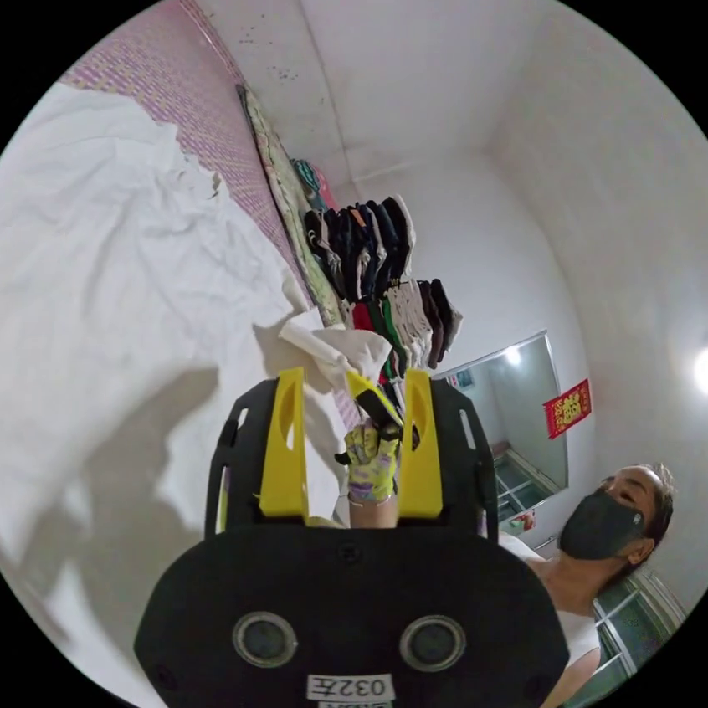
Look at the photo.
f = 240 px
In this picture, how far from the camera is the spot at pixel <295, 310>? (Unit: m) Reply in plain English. 0.496 m from the camera.
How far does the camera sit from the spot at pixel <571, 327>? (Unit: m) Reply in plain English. 1.728 m.
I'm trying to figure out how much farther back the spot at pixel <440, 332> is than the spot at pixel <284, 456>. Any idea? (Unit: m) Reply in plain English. 0.797 m, approximately.
